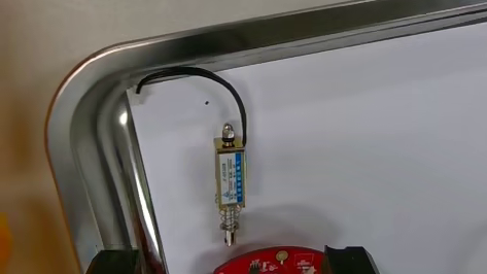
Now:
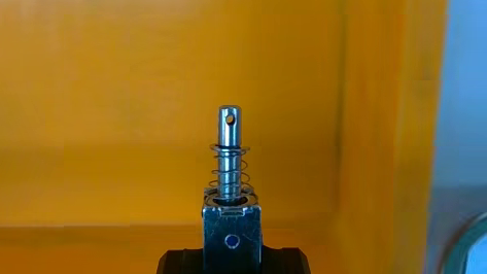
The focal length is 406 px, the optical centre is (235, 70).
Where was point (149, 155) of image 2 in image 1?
out of view
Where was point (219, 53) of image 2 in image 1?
out of view
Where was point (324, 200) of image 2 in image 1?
out of view
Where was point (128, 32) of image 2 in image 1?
out of view
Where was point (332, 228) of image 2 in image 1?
out of view
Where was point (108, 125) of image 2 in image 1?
out of view
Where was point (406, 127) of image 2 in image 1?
out of view
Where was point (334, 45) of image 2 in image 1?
out of view
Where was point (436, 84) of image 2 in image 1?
out of view
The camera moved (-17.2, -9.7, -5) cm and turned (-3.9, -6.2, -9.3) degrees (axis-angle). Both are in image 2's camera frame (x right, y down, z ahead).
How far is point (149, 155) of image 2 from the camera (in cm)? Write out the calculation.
In image 1: out of view, so can't triangulate
Depth ≈ 23.2 cm
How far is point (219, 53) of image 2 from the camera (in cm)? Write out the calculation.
In image 1: out of view, so can't triangulate
Depth ≈ 21.7 cm
